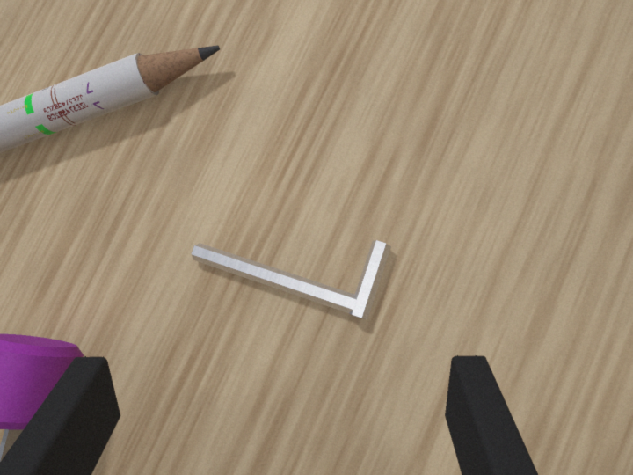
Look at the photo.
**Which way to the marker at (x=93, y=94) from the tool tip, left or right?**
left

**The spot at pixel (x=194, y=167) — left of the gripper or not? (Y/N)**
Y

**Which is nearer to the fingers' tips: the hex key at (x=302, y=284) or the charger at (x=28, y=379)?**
the hex key

